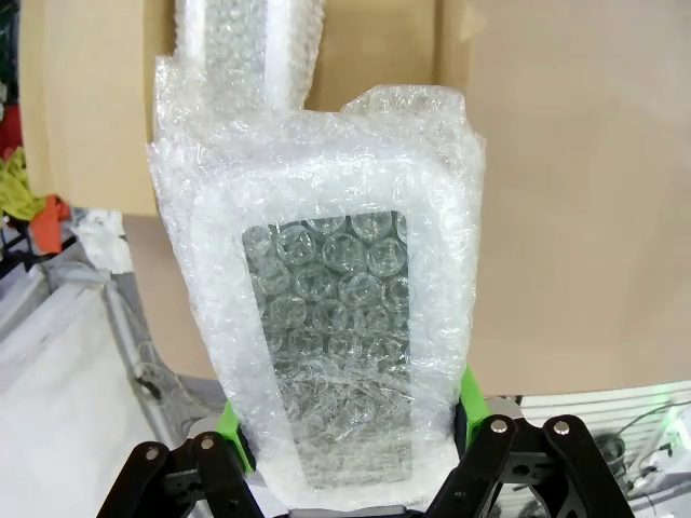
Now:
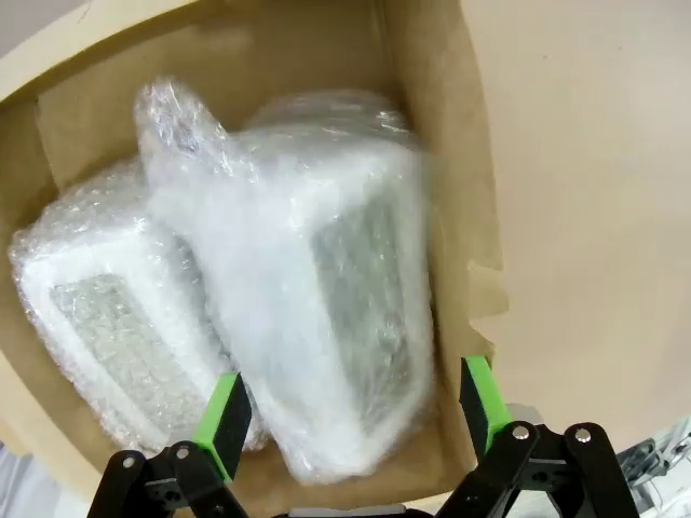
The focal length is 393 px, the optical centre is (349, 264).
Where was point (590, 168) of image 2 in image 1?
[570, 38]
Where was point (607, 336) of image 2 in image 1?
[587, 201]
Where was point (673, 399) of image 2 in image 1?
[650, 340]
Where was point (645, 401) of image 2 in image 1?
[622, 320]
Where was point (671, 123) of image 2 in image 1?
[641, 34]
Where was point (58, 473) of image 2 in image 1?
[84, 165]
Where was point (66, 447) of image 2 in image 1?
[129, 94]
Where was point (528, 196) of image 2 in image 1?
[522, 39]
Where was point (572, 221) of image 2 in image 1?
[556, 72]
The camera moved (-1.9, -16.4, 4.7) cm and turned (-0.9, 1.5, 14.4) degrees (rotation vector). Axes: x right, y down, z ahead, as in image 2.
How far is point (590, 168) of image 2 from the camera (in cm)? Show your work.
Same point in image 1: (570, 38)
Lens distortion: too large to triangulate
Depth ≈ 19.0 cm
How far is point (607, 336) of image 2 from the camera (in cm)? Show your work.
Same point in image 1: (587, 201)
Lens distortion: too large to triangulate
Depth ≈ 25.4 cm
